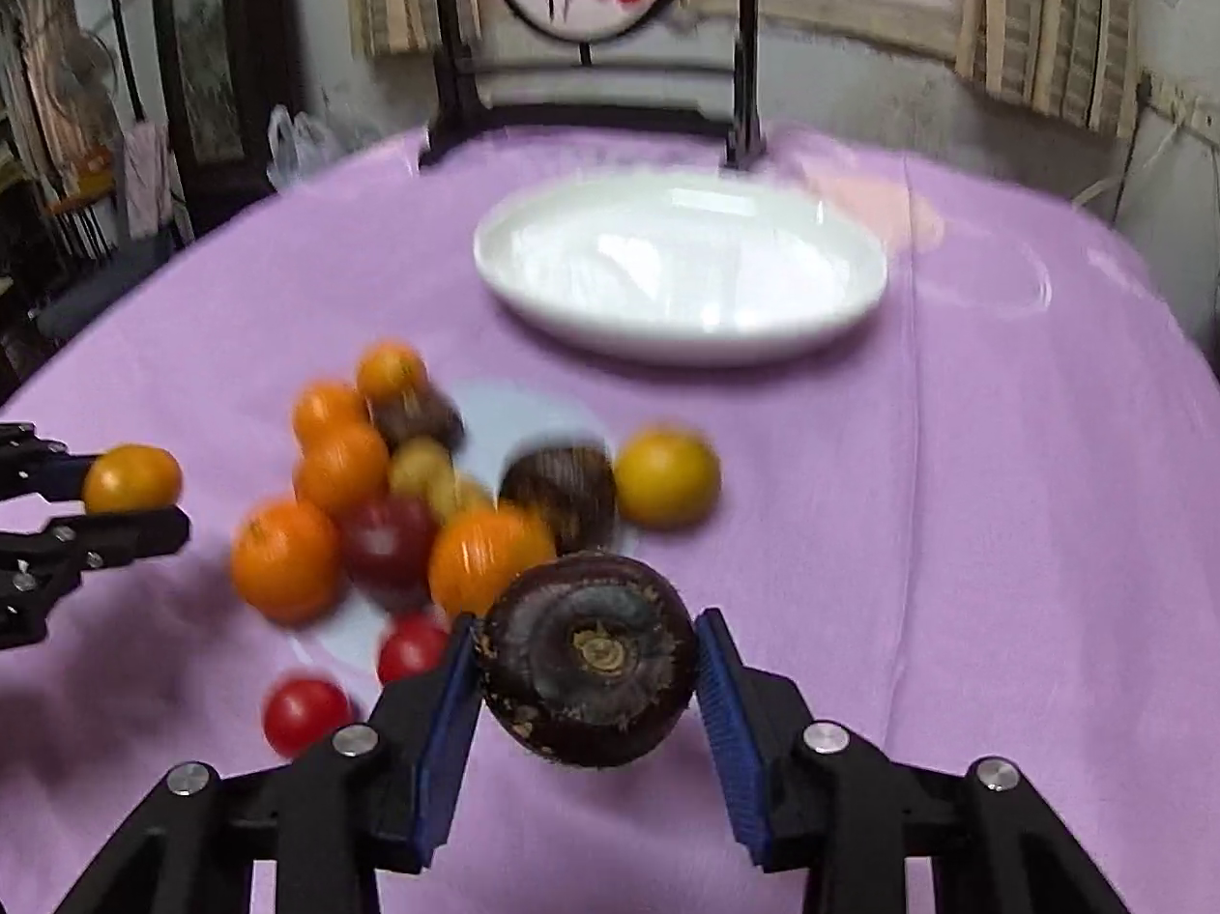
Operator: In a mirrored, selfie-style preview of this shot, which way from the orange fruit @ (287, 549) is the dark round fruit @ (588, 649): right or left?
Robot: left
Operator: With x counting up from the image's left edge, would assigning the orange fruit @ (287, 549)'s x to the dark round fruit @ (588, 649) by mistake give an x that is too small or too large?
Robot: too small
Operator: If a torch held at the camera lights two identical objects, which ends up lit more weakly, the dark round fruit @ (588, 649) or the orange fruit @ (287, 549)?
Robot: the orange fruit
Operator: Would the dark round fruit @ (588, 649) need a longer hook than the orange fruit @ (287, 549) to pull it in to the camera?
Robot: no
